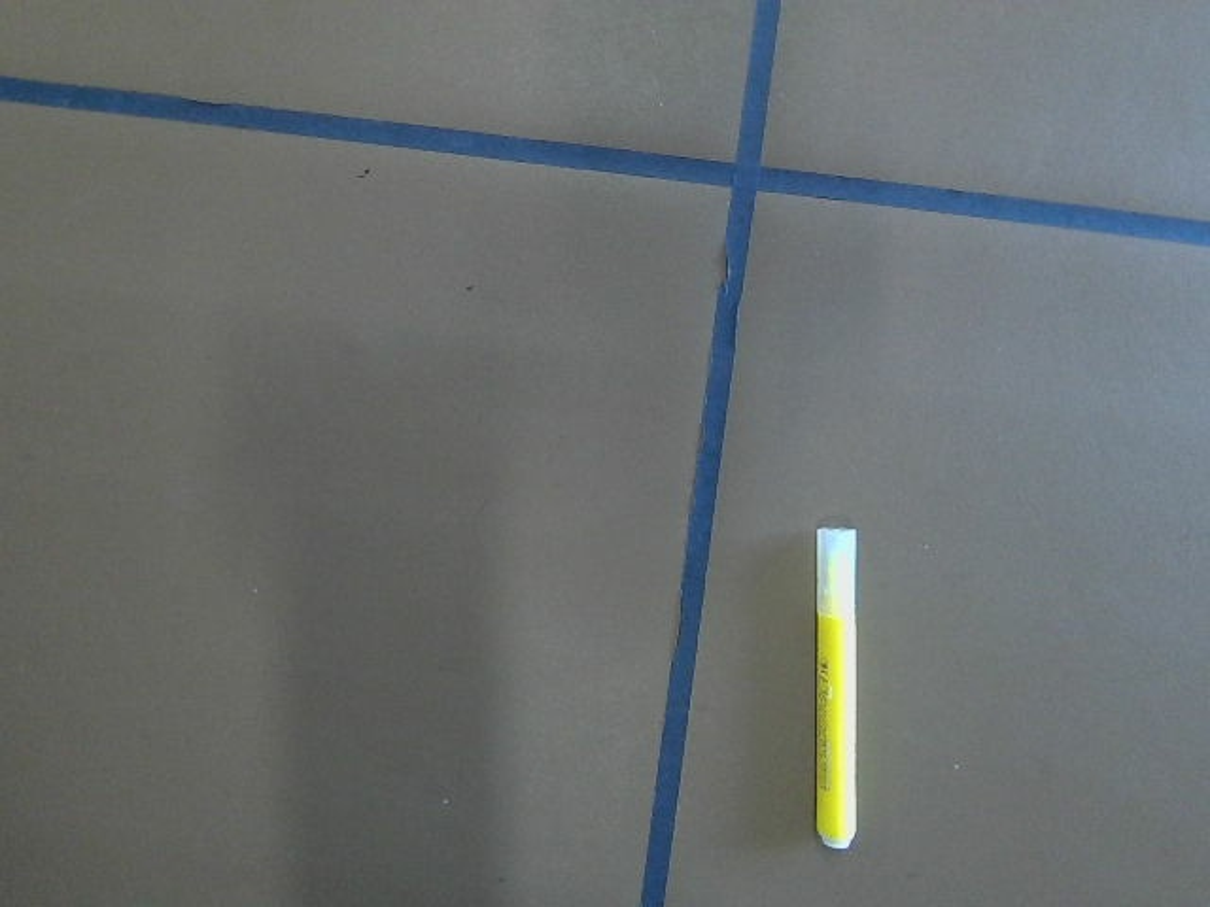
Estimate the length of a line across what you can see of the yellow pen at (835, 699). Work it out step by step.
Real span ≈ 13.4 cm
Edges: (835, 528), (835, 847)
Span in pixels = 847 − 528 = 319 px
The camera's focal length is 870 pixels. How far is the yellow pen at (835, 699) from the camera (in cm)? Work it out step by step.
Distance = focal length × real span ÷ span in pixels = 870 × 13.4 ÷ 319 = 36.5 cm
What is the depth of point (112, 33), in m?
0.37
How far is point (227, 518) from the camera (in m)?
0.37
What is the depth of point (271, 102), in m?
0.37
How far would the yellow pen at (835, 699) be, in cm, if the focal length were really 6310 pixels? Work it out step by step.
Distance = focal length × real span ÷ span in pixels = 6310 × 13.4 ÷ 319 = 265.1 cm
